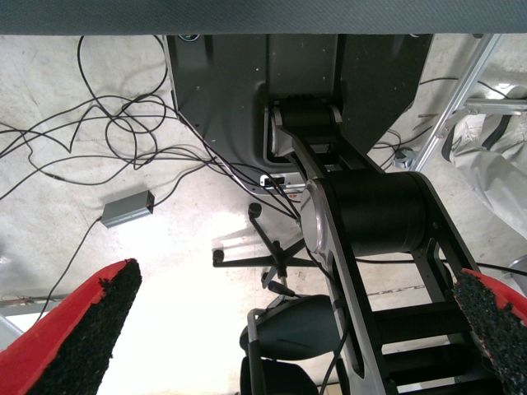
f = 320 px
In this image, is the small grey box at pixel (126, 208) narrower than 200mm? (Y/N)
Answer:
Y
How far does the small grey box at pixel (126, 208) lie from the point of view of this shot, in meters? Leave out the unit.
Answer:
1.293
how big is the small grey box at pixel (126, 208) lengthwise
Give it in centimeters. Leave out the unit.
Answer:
23.1
